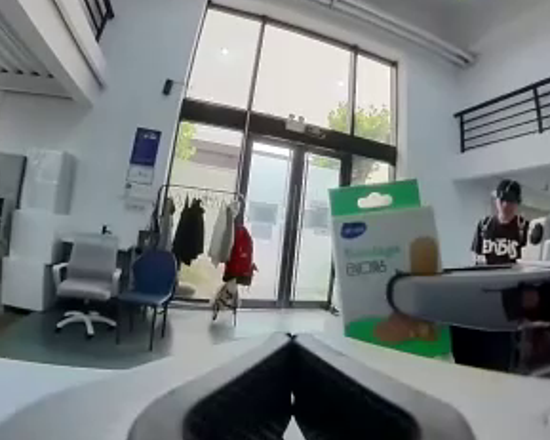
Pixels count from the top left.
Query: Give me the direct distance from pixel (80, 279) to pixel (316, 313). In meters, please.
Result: approximately 3.033 meters
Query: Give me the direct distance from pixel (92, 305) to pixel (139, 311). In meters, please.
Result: approximately 0.560 meters
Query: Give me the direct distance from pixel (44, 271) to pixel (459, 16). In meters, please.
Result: approximately 8.147 meters
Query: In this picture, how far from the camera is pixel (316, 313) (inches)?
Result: approximately 160.4 inches
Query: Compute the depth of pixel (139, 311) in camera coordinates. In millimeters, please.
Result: approximately 3272 millimeters
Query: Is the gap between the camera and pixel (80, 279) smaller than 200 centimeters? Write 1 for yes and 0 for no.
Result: 0
